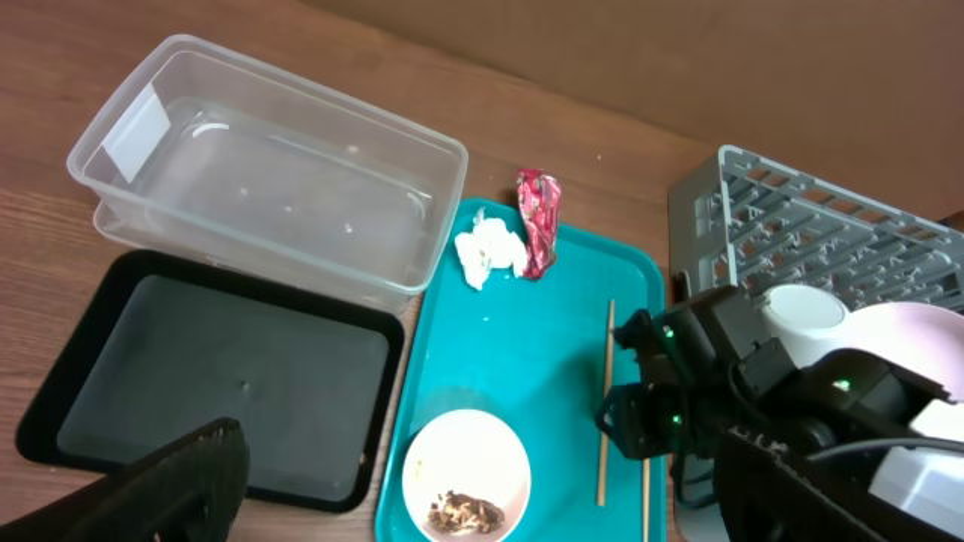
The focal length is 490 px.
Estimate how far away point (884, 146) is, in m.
0.767
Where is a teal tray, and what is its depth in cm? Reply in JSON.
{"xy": [523, 377], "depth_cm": 54.8}
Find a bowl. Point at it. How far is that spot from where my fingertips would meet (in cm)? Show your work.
Where the fingertips would meet: at (479, 445), depth ≈ 9.5 cm
Bowl: at (467, 458), depth ≈ 48.1 cm
Ahead = object depth − fingertip depth = 48.1 − 9.5 = 38.6 cm
Right of the fingertips ≈ -1.5 cm
Down from the fingertips ≈ 14.9 cm
Total distance = √(ahead² + right² + down²) = √(38.6² + (-1.5)² + 14.9²) = 41.4 cm
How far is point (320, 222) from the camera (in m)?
0.542
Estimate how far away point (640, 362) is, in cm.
46.3
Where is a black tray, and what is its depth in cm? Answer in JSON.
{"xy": [205, 344], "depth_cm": 46.0}
